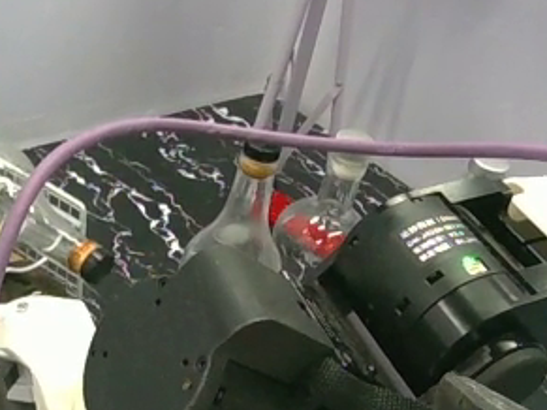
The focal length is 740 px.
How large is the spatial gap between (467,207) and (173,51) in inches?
32.67

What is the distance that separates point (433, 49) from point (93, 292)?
56.6 cm

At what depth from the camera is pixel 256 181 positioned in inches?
22.38

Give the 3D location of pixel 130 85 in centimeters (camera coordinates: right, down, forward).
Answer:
(-19.7, -16.2, 103.0)

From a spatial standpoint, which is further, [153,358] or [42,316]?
[42,316]

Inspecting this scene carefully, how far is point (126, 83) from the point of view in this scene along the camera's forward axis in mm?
1028

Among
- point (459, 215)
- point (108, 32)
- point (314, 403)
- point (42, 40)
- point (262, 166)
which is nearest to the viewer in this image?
point (314, 403)

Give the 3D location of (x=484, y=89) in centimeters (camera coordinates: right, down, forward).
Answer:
(26.8, -14.5, 98.5)

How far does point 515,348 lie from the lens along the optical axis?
9.60 inches

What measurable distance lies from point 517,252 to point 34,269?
1.342 feet

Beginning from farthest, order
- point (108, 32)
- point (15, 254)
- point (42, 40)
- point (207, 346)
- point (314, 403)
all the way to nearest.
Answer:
point (108, 32)
point (42, 40)
point (15, 254)
point (314, 403)
point (207, 346)

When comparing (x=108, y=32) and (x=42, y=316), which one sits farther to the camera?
(x=108, y=32)

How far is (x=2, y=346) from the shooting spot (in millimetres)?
285

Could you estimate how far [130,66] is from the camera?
101.5 centimetres

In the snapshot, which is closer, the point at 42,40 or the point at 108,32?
the point at 42,40

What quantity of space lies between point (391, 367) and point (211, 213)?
667mm

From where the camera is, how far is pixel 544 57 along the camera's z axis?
0.917m

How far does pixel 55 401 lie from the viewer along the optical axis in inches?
10.82

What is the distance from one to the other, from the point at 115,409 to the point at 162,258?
605 mm

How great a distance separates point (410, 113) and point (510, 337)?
86.0 cm

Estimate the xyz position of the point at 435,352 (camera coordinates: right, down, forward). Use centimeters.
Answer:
(5.4, 4.9, 24.6)

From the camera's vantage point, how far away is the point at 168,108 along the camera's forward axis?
110.6 centimetres

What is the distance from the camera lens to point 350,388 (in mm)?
240
